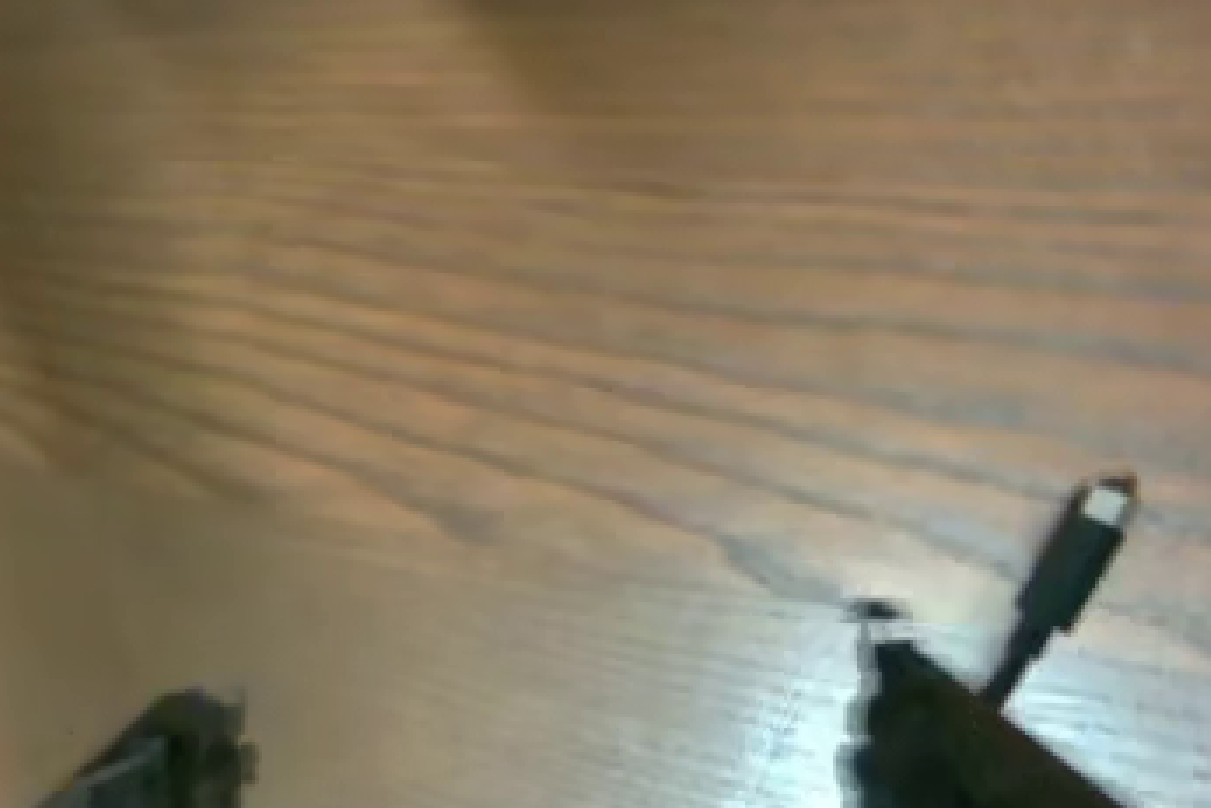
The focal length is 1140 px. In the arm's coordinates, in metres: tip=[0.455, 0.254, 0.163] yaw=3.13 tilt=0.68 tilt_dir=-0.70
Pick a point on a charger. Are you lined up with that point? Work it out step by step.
Charger: at (1083, 540)
Going straight down, the gripper lands at: (940, 504)
Offset right in the image: about 0.027 m
Offset up in the image: about -0.005 m
Image right, in the arm's axes = (cos(yaw), sin(yaw)) = (cos(3.13), sin(3.13)) = (-1.000, 0.012)
Image up, in the arm's axes = (-sin(yaw), cos(yaw)) = (-0.012, -1.000)
Move = offset right * image right + offset up * image up = 0.027 * (-1.000, 0.012) + (-0.005) * (-0.012, -1.000) = (-0.027, 0.005) m
New position = tip + move = (0.455, 0.254) + (-0.027, 0.005) = (0.428, 0.259) m
Distance to move = sqrt((-0.027)^2 + 0.005^2) = 0.027 m
Lined up (within 0.02 m)? 0.027 >= 0.02, so no
